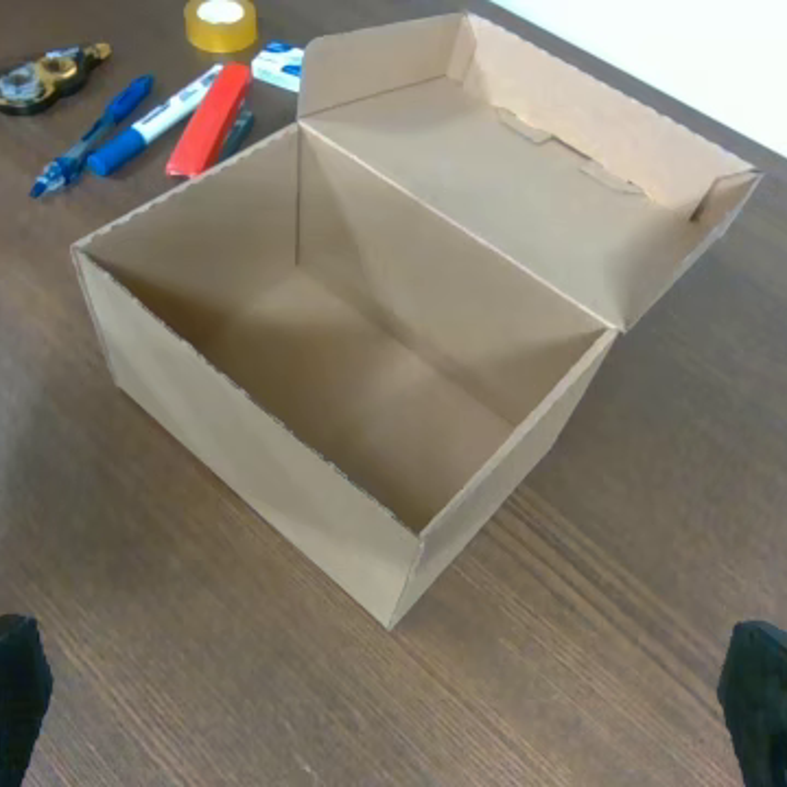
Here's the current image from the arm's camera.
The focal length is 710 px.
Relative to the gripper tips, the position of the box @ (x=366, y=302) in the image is higher.
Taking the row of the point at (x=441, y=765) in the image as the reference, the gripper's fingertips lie above it.
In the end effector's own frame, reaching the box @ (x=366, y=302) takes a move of 15 mm to the left, 53 mm down and 325 mm forward.
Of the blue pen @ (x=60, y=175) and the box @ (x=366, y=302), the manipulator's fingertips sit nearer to the box.
